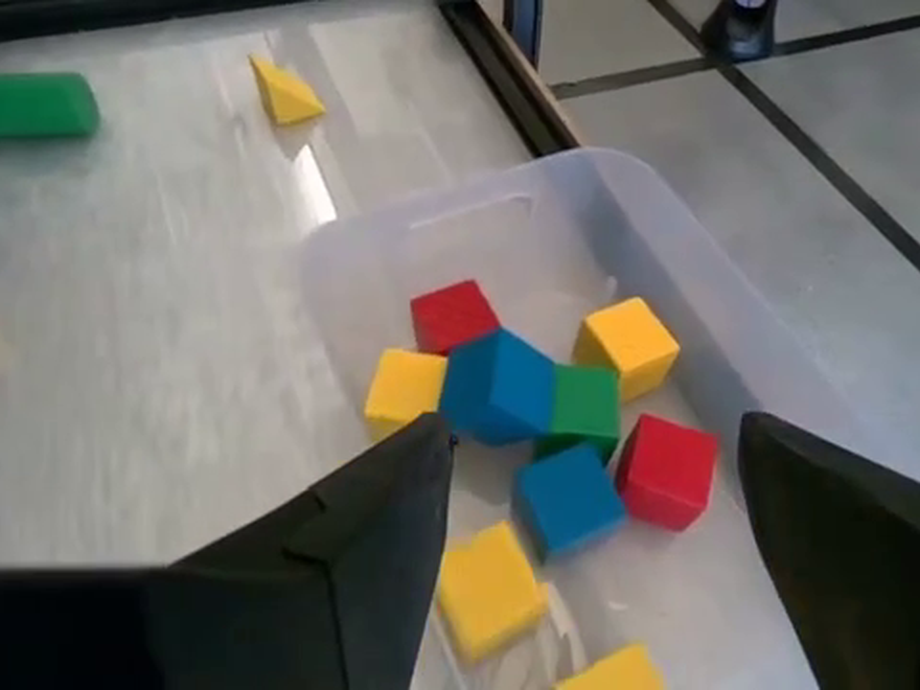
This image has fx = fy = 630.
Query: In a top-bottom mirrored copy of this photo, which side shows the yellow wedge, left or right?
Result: Left
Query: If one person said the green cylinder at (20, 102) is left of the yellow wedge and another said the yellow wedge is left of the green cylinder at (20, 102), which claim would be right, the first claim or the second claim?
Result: The first claim
